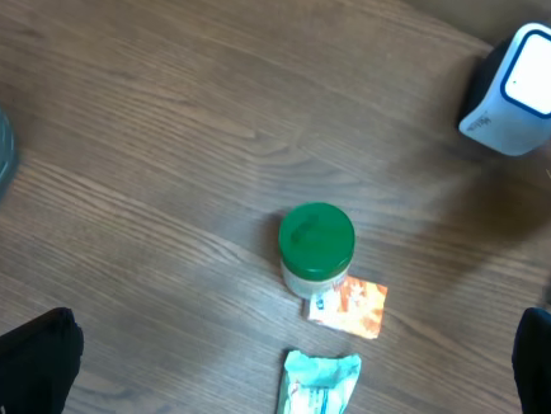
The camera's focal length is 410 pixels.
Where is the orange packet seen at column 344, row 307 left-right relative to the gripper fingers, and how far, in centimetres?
right 6.4cm
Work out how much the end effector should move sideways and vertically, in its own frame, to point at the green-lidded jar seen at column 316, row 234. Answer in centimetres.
right 3.2cm / down 12.1cm
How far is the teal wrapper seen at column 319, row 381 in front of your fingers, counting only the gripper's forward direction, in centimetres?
19.6cm
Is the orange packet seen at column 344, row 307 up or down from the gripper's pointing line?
down
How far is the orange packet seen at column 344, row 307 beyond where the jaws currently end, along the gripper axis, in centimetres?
24.0cm
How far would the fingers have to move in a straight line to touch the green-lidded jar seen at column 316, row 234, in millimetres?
261mm
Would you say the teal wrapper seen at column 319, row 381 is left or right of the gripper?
right
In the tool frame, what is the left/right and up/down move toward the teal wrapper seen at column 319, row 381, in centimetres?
right 3.8cm / down 26.3cm
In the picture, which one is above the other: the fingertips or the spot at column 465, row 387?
the fingertips
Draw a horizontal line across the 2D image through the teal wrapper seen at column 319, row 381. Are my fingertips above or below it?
above
